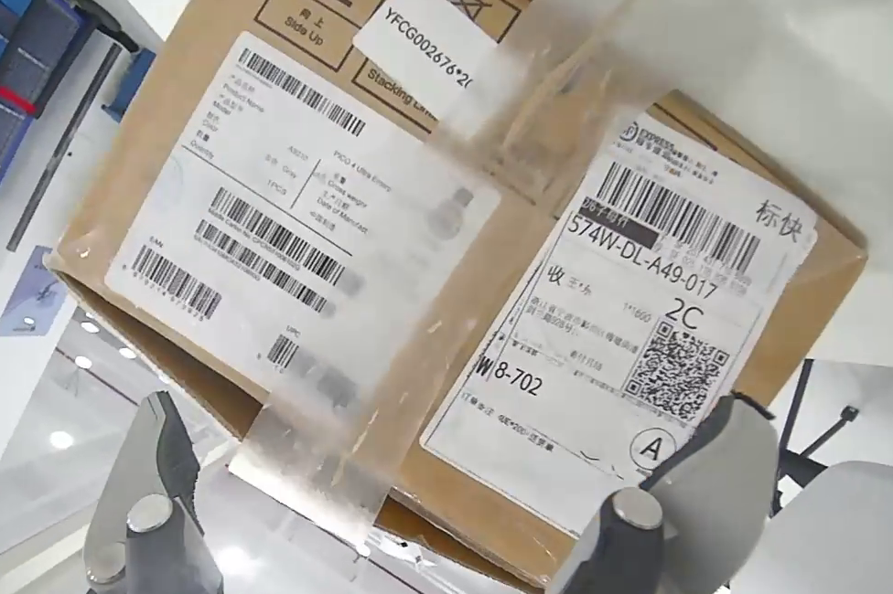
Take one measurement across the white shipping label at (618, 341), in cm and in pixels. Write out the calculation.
Real span ≈ 13.2 cm
Edge pixels: (518, 502), (732, 161)
Apparent span = √((732 − 518)² + (502 − 161)²) = 403 px
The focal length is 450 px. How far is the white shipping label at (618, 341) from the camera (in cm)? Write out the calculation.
Depth = focal length × real span / apparent span = 450 × 13.2 / 403 = 14.7 cm
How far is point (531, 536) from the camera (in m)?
0.152
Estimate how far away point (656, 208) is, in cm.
13.9
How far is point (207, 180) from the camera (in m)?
0.146
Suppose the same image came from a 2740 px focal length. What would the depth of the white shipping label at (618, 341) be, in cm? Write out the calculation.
Depth = focal length × real span / apparent span = 2740 × 13.2 / 403 = 89.7 cm
